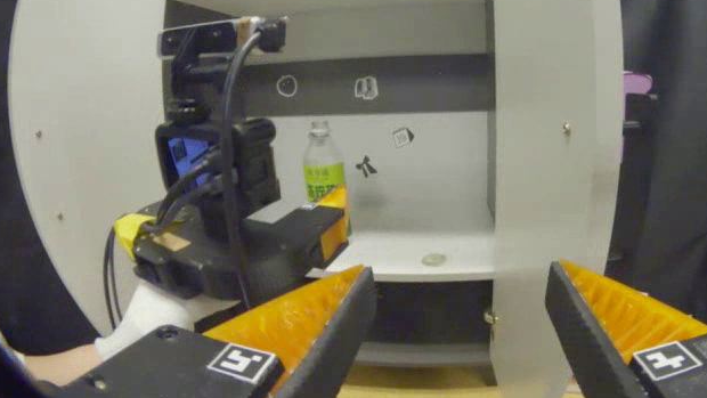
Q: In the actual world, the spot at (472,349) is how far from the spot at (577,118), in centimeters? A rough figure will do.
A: 54cm
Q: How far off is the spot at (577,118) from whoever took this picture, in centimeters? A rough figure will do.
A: 15cm
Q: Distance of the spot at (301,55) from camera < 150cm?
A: Yes
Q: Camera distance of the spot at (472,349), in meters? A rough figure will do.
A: 0.56m
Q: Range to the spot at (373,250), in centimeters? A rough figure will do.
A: 52cm
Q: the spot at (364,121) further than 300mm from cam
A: Yes
